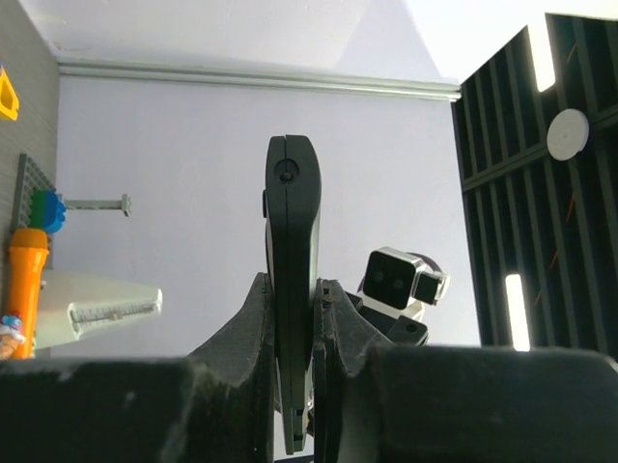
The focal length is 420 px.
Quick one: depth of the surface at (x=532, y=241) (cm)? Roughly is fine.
Somewhere near 241 centimetres.
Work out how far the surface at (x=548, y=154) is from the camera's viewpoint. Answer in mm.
The surface at (x=548, y=154) sits about 2213 millimetres away.
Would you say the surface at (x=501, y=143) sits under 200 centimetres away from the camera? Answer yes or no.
No
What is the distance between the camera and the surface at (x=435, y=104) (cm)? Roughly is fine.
It's 109 centimetres away.
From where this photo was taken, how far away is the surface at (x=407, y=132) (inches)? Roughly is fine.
Around 41 inches.
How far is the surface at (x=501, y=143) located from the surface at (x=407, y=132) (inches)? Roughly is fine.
Estimated: 71 inches.
